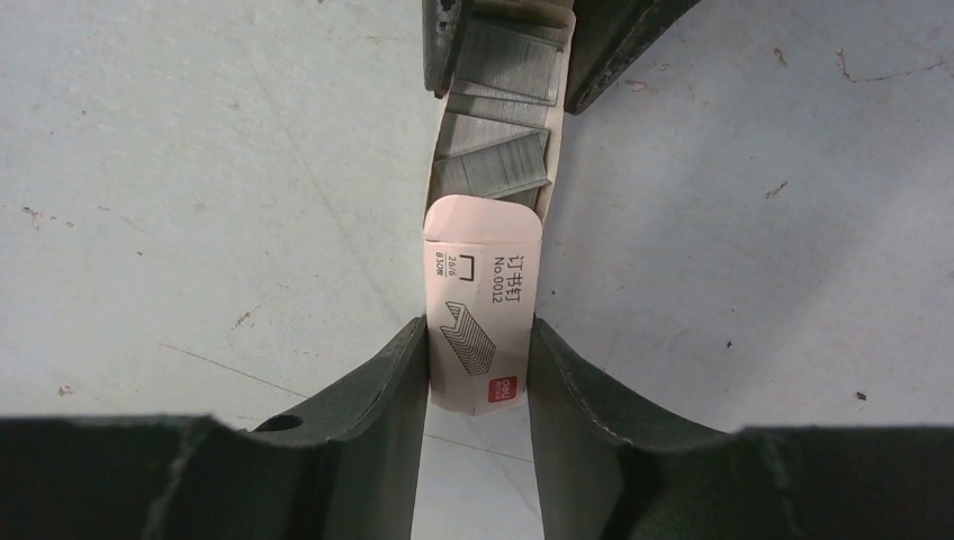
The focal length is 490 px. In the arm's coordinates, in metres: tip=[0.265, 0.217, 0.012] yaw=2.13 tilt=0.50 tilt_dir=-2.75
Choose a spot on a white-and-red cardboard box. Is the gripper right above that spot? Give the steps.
White-and-red cardboard box: pixel (482, 315)
Spot straight below the gripper: (475, 325)
Error right in the picture ≈ 0.000 m
Error up in the picture ≈ 0.013 m
Picture right, in the arm's axes = (cos(yaw), sin(yaw)) = (cos(2.13), sin(2.13)) = (-0.531, 0.848)
Picture up, in the arm's axes = (-sin(yaw), cos(yaw)) = (-0.848, -0.531)
Move = error right × picture right + error up × picture up = 0.000 × (-0.531, 0.848) + 0.013 × (-0.848, -0.531) = (-0.011, -0.007) m
Target = tip + move = (0.265, 0.217) + (-0.011, -0.007) = (0.254, 0.210) m
Distance to move = √((-0.011)² + (-0.007)²) = 0.013 m
Lined up (within 0.02 m)? 0.013 < 0.02, so yes
